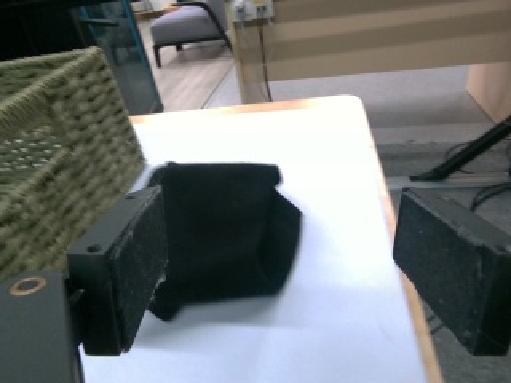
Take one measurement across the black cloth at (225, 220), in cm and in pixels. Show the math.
Real size ≈ 8.3 cm
Opposite edges: (225, 163), (225, 299)
Size in pixels = 299 - 163 = 136 px
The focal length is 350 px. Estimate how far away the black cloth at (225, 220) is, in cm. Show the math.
Distance = focal length · real size / size in pixels = 350 · 8.3 / 136 = 21.4 cm
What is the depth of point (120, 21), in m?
1.72
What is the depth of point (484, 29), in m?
1.30
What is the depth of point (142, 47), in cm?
197.3
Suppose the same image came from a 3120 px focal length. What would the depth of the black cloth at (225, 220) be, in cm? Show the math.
Distance = focal length · real size / size in pixels = 3120 · 8.3 / 136 = 190.4 cm
